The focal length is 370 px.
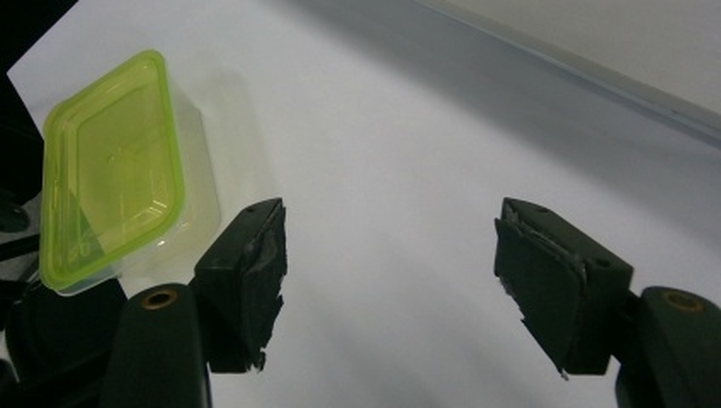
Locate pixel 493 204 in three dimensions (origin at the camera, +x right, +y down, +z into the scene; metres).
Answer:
(0.072, 0.001, 0.198)

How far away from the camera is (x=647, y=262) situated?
16.8 centimetres

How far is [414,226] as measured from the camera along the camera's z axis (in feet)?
0.686

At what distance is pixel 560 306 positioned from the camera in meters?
0.074

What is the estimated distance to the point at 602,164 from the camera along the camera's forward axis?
7.34 inches

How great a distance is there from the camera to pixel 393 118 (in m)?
0.236

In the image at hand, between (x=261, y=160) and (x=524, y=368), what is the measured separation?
0.662 feet

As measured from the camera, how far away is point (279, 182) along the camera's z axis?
0.816ft

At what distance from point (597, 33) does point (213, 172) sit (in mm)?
254

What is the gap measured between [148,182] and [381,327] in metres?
0.163

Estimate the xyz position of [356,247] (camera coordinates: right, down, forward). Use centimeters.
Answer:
(-0.2, 2.6, 21.7)

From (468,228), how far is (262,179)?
0.140 m

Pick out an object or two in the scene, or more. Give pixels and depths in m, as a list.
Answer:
- box [119,170]: 0.239 m

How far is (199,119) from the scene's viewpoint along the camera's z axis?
0.959 feet

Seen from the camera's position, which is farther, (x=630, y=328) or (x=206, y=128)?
(x=206, y=128)

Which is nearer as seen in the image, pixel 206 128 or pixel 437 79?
pixel 437 79

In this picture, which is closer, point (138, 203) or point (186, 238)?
point (138, 203)

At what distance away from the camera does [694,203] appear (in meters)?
0.168
